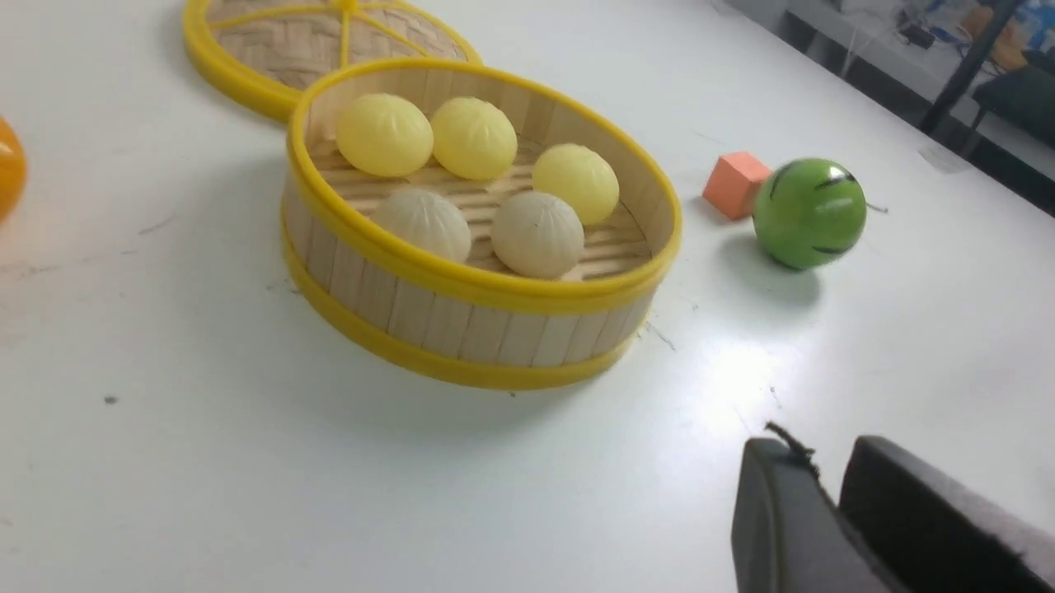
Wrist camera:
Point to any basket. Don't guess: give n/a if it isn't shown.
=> (461, 329)
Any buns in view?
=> Yep
